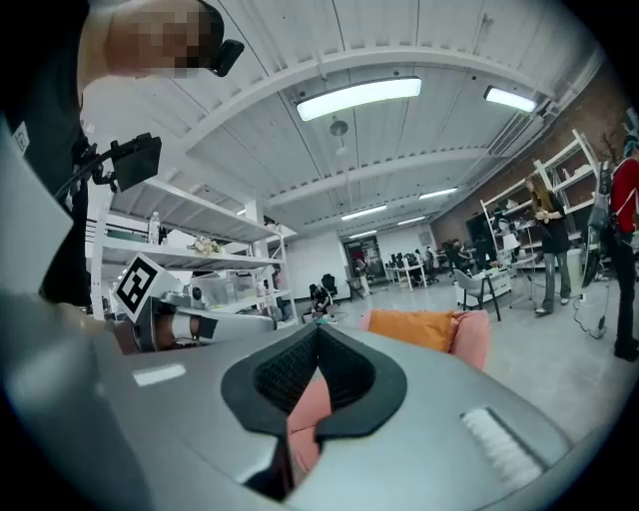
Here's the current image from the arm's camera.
Query: Which of the spot at pixel (410, 252) and the spot at pixel (274, 217) is the camera farther from?
Result: spot at pixel (410, 252)
Query: I'd like to know the distance between the spot at pixel (410, 197) and the spot at pixel (316, 170). In m, please.
Result: 3.18
Query: Between the spot at pixel (315, 112) and the spot at pixel (316, 170), which is nearer the lens?
Result: spot at pixel (315, 112)
Query: dist the spot at pixel (392, 155) to the spot at pixel (436, 217)? In m, please.
Result: 3.49
Query: Compute the norm of the vector from the spot at pixel (410, 252) to the spot at pixel (274, 217). In m, please.
Result: 4.52
Query: What depth does the camera see the spot at pixel (436, 217) at? In m, please.
Result: 4.43
Query: Checking: how far is the spot at pixel (392, 155) from my camera right now? In m, please.
Result: 2.37
